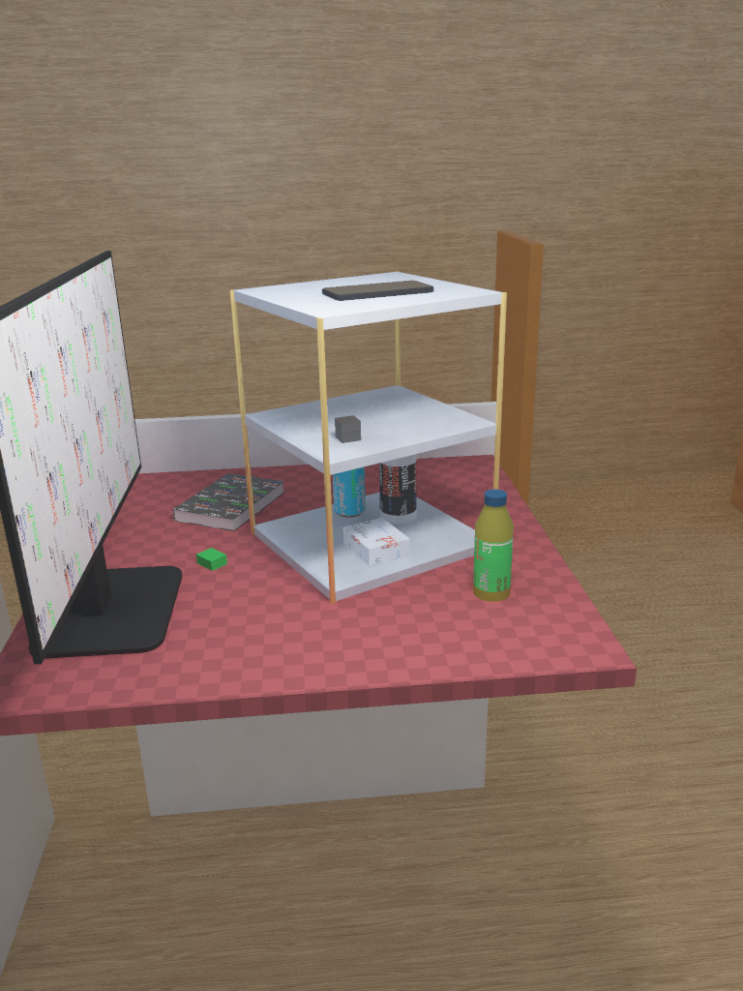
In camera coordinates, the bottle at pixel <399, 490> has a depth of 1.31 m.
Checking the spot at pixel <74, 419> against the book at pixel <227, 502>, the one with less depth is the spot at pixel <74, 419>.
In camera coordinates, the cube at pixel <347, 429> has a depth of 1.13 m.
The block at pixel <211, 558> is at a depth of 1.24 m.
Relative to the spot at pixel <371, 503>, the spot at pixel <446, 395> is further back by 2.09 m.
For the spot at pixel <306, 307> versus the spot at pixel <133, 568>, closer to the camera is the spot at pixel <306, 307>.
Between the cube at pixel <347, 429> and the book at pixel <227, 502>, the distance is 0.37 m.
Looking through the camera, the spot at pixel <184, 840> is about 1.88 m away.
